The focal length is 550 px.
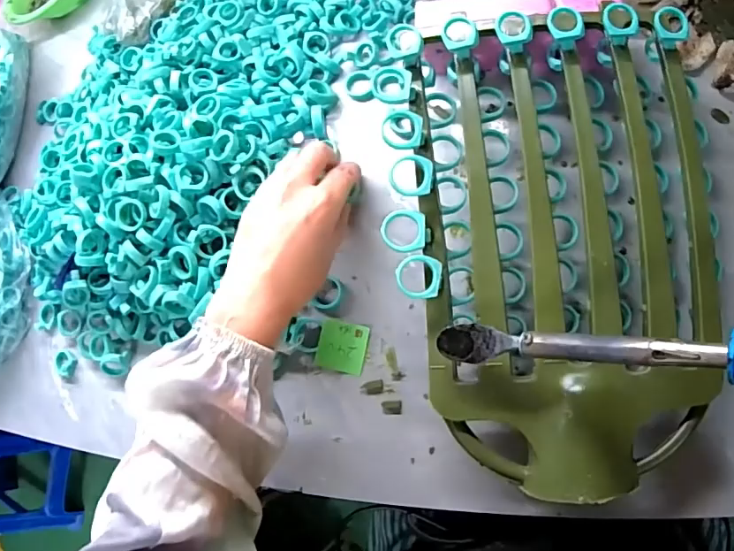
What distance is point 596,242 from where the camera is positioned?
12.98 inches

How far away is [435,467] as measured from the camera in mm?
397

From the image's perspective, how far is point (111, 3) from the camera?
0.509 m

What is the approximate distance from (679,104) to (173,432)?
0.402m

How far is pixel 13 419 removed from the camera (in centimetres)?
52.6

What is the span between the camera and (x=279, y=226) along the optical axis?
1.165 feet

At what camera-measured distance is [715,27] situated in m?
0.385

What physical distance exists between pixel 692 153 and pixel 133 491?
1.428 ft

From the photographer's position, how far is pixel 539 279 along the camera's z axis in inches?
13.31

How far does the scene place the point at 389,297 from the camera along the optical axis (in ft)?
1.398

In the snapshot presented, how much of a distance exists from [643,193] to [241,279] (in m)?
0.273

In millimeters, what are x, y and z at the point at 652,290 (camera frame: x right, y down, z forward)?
(183, 6, 316)

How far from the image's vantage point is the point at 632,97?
333 mm

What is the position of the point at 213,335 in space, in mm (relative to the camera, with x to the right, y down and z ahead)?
(-98, 37, 335)

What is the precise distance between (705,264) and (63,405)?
60.1cm

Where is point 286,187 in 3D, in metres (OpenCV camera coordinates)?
(-0.055, -0.061, 0.366)
